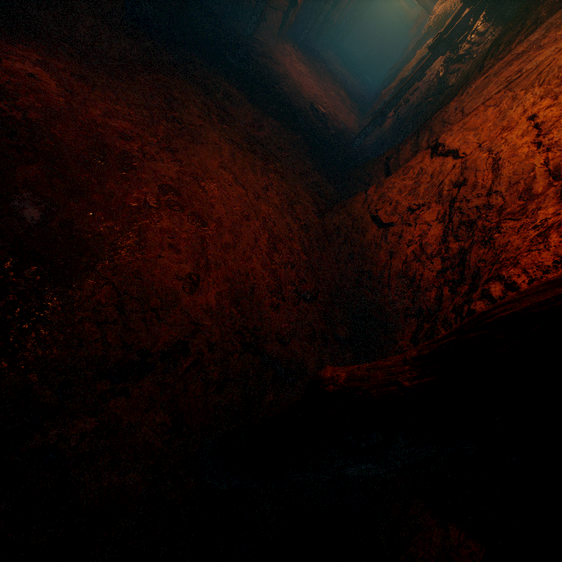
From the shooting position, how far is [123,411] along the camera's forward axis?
71.6 inches

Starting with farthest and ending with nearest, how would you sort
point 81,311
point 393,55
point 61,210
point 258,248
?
point 393,55
point 258,248
point 61,210
point 81,311

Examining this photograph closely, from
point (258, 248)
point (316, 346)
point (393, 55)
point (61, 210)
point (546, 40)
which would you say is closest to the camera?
point (61, 210)

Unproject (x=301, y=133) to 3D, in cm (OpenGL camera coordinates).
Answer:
(43, 310, -592)

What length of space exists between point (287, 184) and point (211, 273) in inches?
102

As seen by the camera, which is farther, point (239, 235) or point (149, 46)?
point (149, 46)

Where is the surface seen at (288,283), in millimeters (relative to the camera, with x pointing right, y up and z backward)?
(89, -26, -3342)

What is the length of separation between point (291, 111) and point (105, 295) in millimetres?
5926

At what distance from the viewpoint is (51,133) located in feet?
7.96

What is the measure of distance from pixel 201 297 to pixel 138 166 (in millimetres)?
1589

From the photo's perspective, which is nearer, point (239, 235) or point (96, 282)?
point (96, 282)

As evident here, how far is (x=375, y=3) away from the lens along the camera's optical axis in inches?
947

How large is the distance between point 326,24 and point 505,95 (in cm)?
1478

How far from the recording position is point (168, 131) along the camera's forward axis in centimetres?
361

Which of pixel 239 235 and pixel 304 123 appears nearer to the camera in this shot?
pixel 239 235

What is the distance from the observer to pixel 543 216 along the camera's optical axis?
194cm

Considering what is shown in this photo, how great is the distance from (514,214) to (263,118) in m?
4.49

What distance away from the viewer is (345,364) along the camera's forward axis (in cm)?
313

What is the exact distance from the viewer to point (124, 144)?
2.97 m

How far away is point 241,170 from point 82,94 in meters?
1.90

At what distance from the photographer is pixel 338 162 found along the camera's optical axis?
6.91 meters

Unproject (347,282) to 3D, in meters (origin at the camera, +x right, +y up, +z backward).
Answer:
(0.93, -0.02, -3.93)

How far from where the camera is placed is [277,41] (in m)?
9.54
